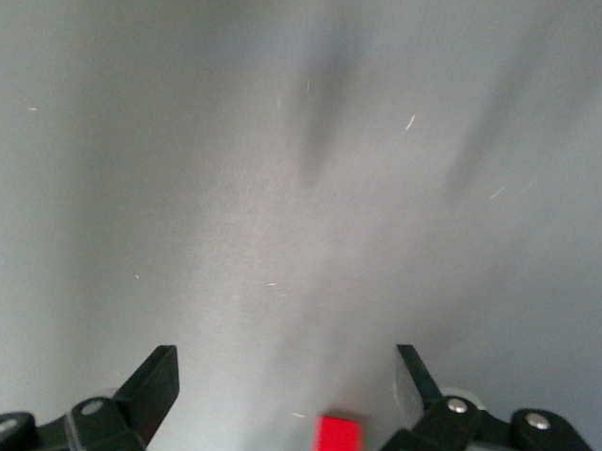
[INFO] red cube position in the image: column 339, row 437
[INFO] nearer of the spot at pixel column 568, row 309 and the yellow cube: can't see any yellow cube
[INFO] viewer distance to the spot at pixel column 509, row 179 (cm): 22.3
